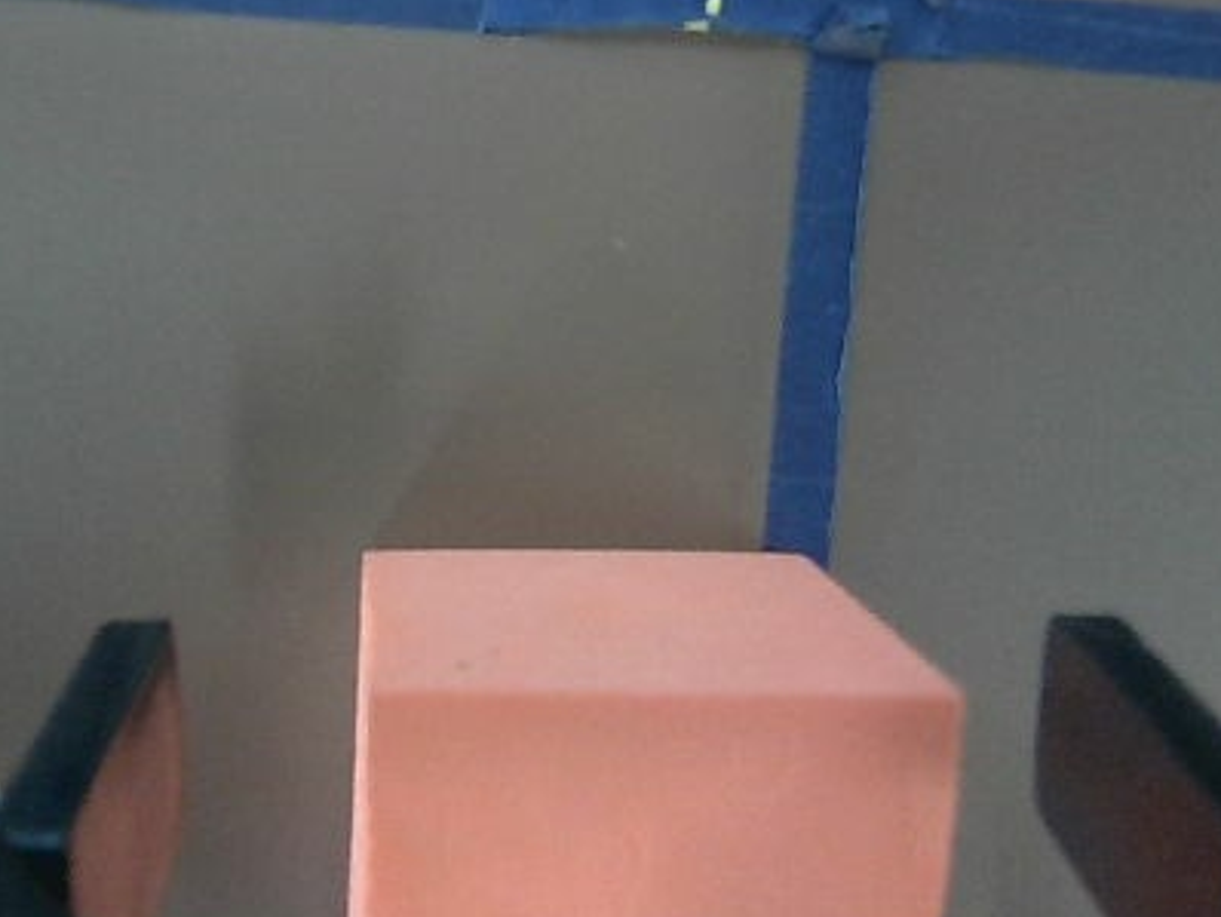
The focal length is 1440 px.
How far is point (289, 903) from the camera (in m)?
0.203
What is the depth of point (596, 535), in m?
0.202
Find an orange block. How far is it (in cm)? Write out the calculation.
Location: (654, 777)
Opposite edges: (357, 801), (955, 801)
Size in the image = 955 - 357 = 598 px
Physical size ≈ 6.0 cm
Depth = focal length * physical size / size in the image = 1440 * 6.0 / 598 = 14.4 cm
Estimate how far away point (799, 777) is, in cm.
14.3
